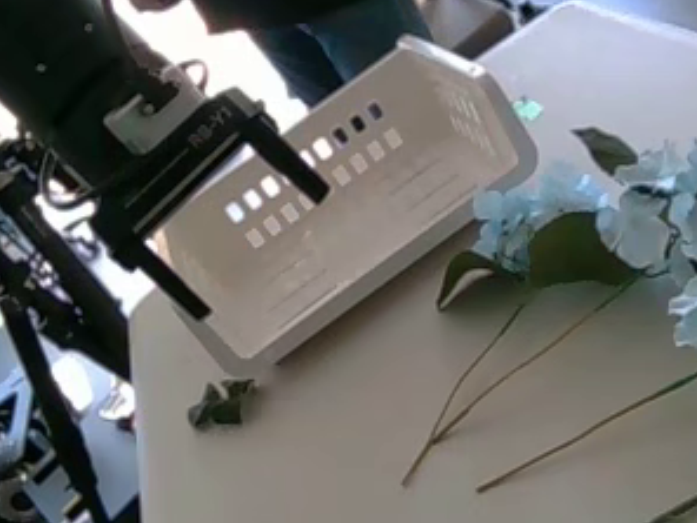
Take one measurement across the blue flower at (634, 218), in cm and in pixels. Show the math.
True span ≈ 5.1 cm
Edge pixels: (634, 192), (634, 267)
Span in pixels = 267 - 192 = 75 px
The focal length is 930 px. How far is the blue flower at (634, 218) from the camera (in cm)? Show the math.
Depth = focal length × true span / span in pixels = 930 × 5.1 / 75 = 63.2 cm
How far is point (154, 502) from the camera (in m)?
0.846
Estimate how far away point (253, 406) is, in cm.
87.8
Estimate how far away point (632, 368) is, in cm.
65.9
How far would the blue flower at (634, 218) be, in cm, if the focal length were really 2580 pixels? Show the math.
Depth = focal length × true span / span in pixels = 2580 × 5.1 / 75 = 175.4 cm
